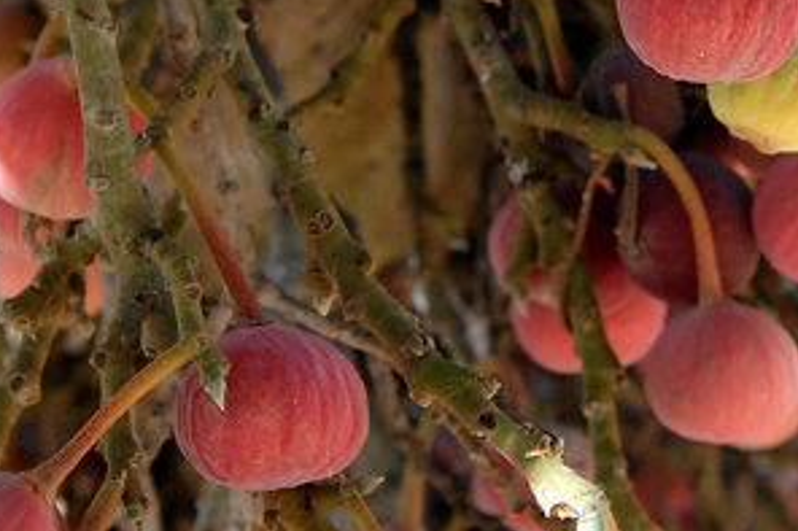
1. Need the stem attached to fruit at (211, 230)'s length. Measure in cm.
4.1 cm
2. What would you say the width of the stem attached to fruit at (211, 230) is? Measure in cm.
0.4 cm
3. Along the viewing direction, how far away is the green unripe fig at (783, 101)? Measure in cm.
46.6 cm
